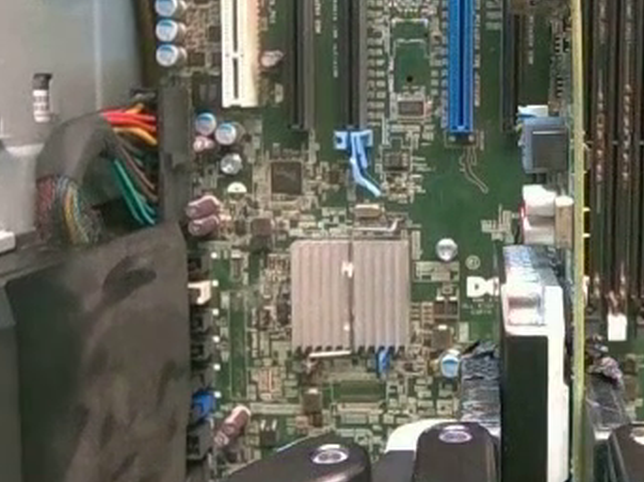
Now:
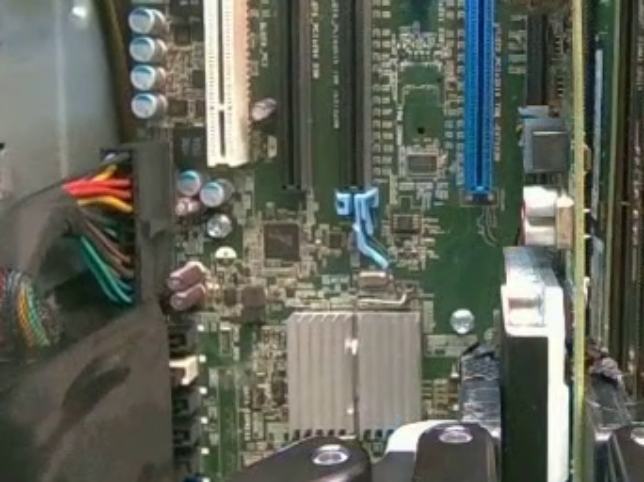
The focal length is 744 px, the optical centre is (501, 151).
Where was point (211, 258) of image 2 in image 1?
[224, 193]
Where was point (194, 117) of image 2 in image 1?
[211, 67]
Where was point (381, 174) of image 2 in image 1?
[374, 117]
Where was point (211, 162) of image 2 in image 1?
[226, 104]
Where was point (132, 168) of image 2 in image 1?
[157, 107]
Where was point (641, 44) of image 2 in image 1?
[603, 2]
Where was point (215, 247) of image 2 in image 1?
[228, 182]
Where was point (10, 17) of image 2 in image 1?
out of view
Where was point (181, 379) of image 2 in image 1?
[197, 298]
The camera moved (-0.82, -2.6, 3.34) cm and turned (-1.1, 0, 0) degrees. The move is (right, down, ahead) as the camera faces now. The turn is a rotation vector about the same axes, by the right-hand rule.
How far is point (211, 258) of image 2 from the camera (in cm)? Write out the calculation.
Match in image 1: (224, 193)
Lens distortion: small
With the camera's turn undone = (224, 193) rotated by (1.1, 0, 0) degrees = (224, 179)
Disparity in y = 179 - 258 = -79 px
Pixels from centre = 179 - 151 = 28 px
Depth = (focal length × move down - pixels from centre × move ahead) / disparity = (744 × (-2.6) - 28 × 3.34) / (-79) = (-1934.4 - 93.52) / (-79) = -2027.92 / (-79) = 25.7 cm
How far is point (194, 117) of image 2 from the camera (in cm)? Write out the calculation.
Match in image 1: (211, 67)
Lens distortion: small
With the camera's turn undone = (211, 67) rotated by (1.1, 0, 0) degrees = (210, 53)
Disparity in y = 53 - 117 = -64 px
Pixels from centre = 53 - 151 = -98 px
Depth = (focal length × move down - pixels from centre × move ahead) / disparity = (744 × (-2.6) - (-98) × 3.34) / (-64) = (-1934.4 - (-327.32)) / (-64) = -1607.08 / (-64) = 25.1 cm
